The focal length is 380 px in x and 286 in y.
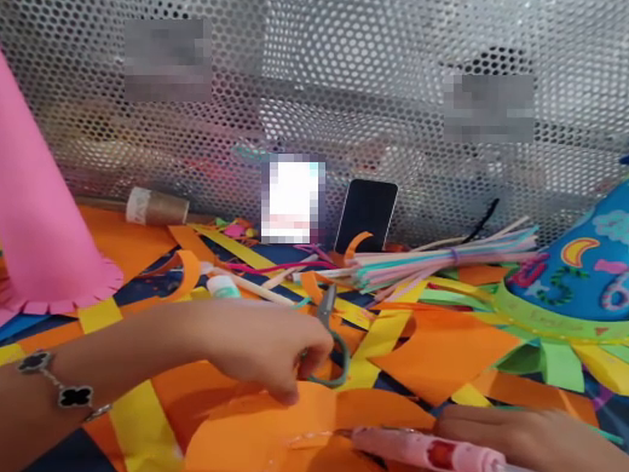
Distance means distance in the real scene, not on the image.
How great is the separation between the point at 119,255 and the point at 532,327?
49.5 cm

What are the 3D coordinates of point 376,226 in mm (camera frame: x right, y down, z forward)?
(91, -17, 550)

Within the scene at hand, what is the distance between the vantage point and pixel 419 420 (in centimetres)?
27.4

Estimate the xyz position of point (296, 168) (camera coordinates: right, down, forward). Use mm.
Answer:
(-24, -119, 542)

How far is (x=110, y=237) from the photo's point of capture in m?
0.513

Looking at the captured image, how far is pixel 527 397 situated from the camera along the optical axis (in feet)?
1.083

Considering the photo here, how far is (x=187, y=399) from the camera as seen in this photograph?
283mm

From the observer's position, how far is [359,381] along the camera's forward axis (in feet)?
1.055

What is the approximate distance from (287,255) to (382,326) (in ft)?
0.673

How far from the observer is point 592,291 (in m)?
0.363

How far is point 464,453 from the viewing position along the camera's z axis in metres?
0.184

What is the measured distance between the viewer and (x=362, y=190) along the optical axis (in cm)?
55.0

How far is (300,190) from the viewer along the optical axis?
53.6cm

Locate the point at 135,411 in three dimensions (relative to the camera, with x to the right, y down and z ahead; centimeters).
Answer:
(-13.8, 17.9, 26.9)

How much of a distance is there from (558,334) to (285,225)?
1.209ft
